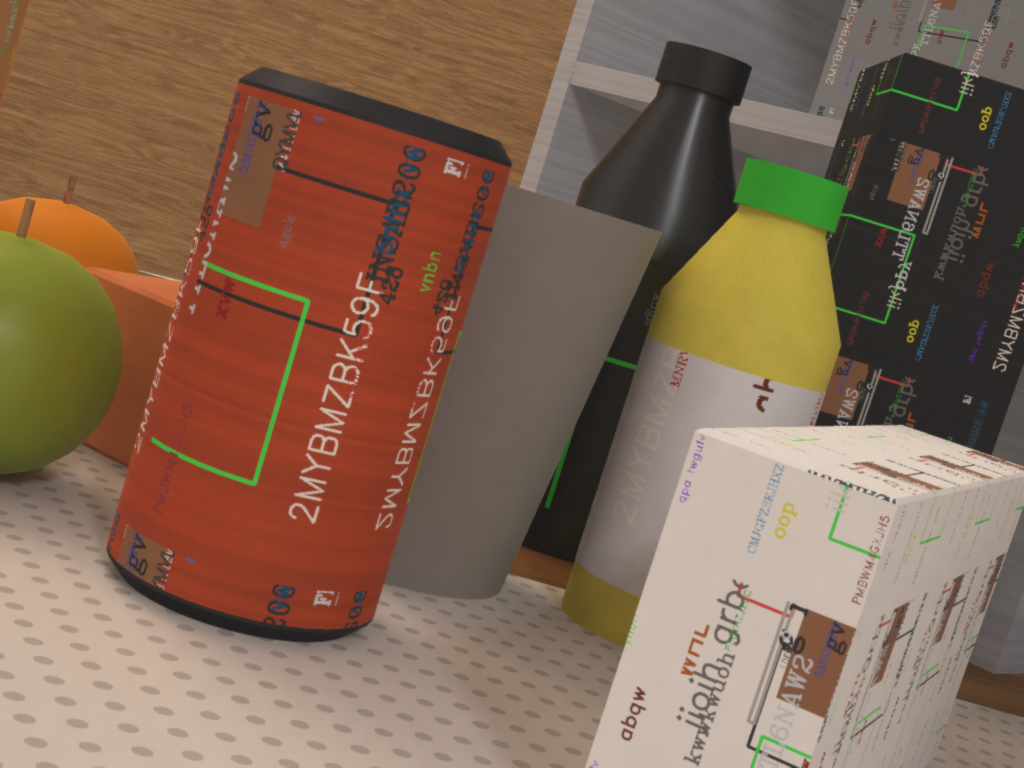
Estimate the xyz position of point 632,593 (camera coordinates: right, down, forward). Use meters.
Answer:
(0.033, 0.058, 0.447)

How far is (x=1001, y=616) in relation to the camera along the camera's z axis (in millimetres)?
566

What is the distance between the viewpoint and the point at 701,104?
0.529 metres

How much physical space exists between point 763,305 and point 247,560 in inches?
6.41

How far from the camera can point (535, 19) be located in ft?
12.899

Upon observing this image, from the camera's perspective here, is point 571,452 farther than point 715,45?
No

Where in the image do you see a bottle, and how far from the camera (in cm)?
(713, 371), 43.8 cm

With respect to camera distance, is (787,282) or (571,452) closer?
(787,282)

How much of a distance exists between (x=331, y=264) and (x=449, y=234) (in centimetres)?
2.8

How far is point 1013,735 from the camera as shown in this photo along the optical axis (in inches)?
19.18

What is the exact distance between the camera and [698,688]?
28.2cm

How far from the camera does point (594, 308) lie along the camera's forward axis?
432 millimetres

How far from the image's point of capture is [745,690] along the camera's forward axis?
27.8cm

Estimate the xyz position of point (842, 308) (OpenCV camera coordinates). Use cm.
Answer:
(10.6, -2.4, 51.6)

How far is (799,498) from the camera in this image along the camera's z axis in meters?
0.275

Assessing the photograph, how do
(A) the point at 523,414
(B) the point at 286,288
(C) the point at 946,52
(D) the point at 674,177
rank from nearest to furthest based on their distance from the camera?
(B) the point at 286,288
(A) the point at 523,414
(D) the point at 674,177
(C) the point at 946,52

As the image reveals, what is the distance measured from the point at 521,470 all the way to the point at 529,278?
55 millimetres

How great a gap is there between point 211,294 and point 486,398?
0.096 meters
